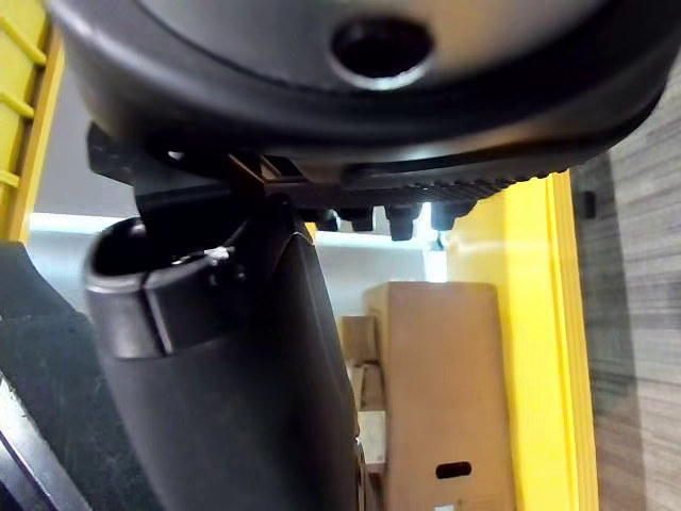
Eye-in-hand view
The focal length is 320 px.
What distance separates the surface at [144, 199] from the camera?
Around 6.1 centimeters
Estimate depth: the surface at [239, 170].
Around 6.5 centimeters
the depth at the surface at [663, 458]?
Around 62.6 centimeters
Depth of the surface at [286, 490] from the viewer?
Around 6.3 centimeters
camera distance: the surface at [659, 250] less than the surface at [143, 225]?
No
